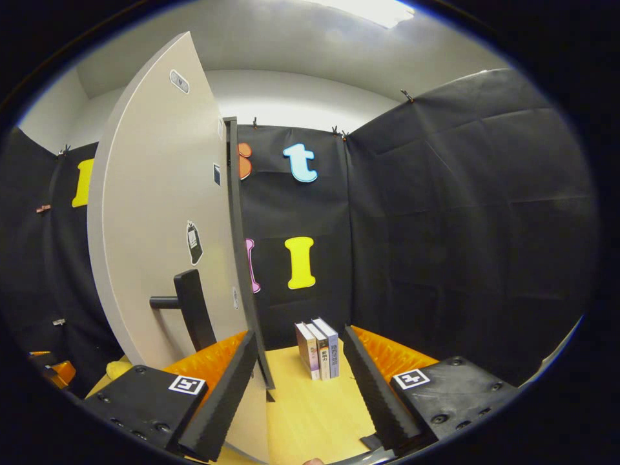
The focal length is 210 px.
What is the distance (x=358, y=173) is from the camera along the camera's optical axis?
42.40 inches

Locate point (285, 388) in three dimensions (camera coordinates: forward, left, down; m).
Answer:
(0.504, 0.066, 0.593)

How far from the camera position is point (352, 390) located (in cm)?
46.5

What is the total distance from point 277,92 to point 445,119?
3.760ft

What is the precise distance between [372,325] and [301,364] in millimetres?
460

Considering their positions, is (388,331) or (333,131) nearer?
(388,331)

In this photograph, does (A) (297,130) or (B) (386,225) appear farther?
(A) (297,130)

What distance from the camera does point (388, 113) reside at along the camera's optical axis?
2.611ft

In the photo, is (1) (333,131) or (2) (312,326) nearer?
(2) (312,326)

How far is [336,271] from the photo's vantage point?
3.549 feet

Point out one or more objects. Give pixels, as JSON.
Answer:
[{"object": "cabinet door", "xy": [155, 213]}]

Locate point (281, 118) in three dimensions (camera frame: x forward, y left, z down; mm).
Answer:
(1096, 157, -803)

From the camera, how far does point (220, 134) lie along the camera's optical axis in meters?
0.35

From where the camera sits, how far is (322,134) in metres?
1.15

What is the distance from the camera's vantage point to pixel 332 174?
1.12 metres

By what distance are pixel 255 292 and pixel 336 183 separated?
777mm

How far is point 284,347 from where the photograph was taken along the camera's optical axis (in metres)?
0.94

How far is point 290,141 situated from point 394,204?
0.67 m
